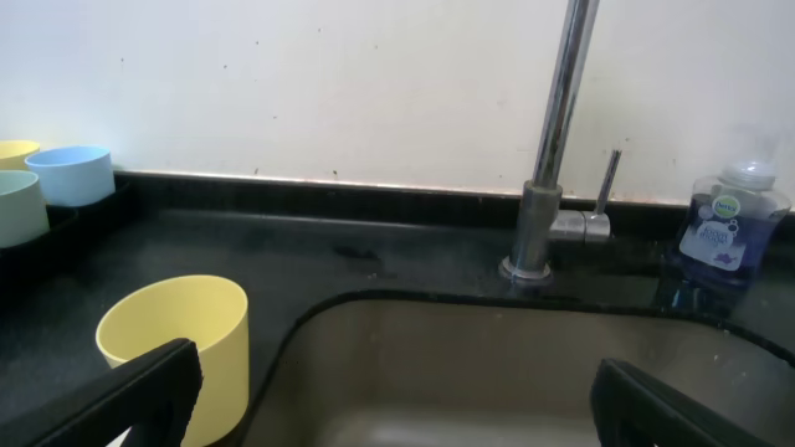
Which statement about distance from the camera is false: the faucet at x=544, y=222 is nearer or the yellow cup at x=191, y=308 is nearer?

the faucet is nearer

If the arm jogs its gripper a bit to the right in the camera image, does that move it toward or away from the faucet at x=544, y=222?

toward

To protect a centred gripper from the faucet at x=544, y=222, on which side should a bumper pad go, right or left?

right

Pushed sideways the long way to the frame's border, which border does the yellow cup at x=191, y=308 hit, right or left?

right

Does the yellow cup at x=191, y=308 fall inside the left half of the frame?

yes

